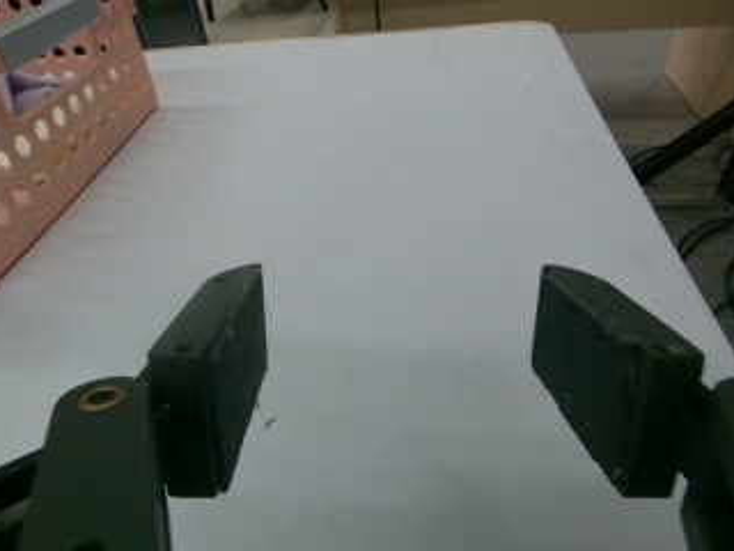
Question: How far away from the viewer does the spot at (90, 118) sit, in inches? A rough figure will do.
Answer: 10 in

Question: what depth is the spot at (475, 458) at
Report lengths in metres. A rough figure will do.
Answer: 0.13 m

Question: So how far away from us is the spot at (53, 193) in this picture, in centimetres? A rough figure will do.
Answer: 24 cm

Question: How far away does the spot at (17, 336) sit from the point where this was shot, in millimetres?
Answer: 183 mm

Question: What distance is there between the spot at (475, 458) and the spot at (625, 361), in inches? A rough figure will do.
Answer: 3 in

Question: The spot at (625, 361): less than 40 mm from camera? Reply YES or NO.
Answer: NO

